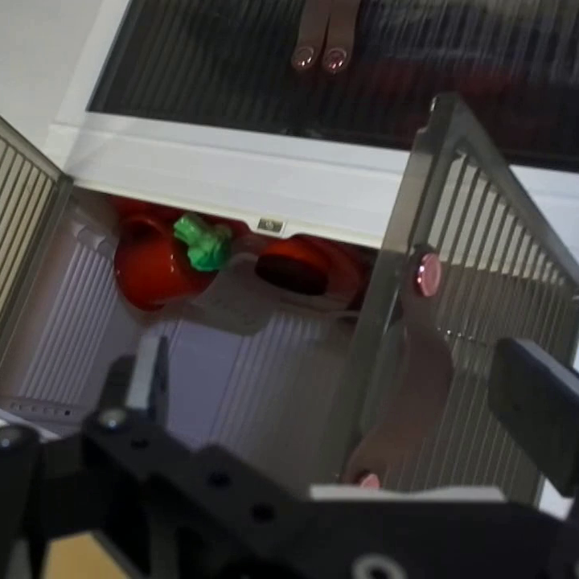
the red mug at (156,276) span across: 0.096m
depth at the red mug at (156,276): 0.623m
